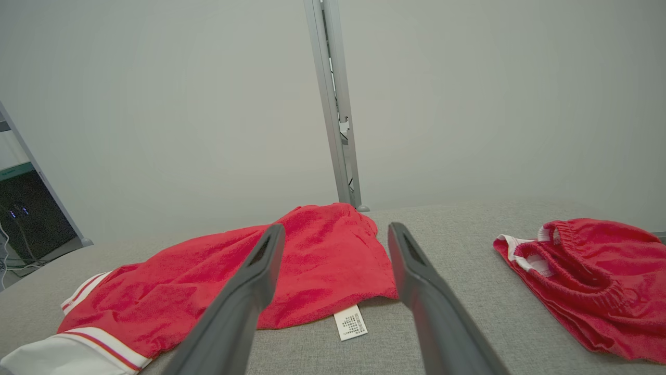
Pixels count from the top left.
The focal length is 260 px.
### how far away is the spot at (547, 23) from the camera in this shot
The spot at (547, 23) sits about 52.8 cm away.

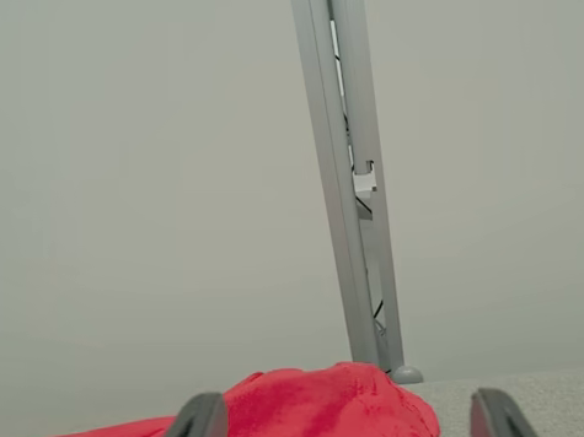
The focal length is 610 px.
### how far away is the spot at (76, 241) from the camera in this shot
The spot at (76, 241) sits about 76.2 cm away.

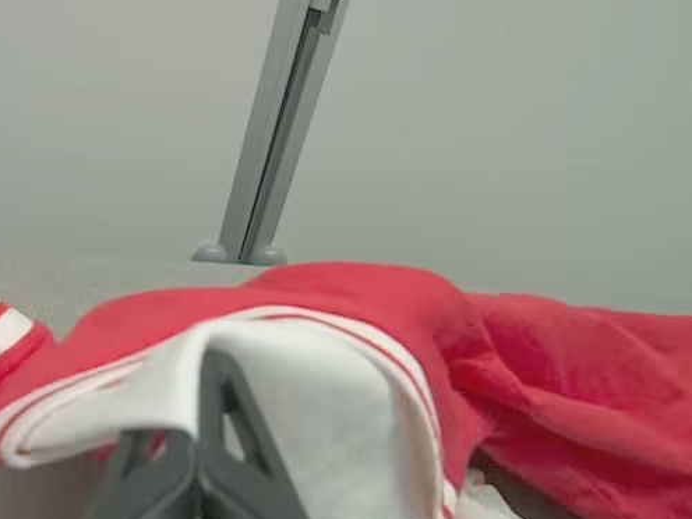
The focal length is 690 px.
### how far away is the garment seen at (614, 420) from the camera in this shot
The garment seen at (614, 420) sits about 27.3 cm away.

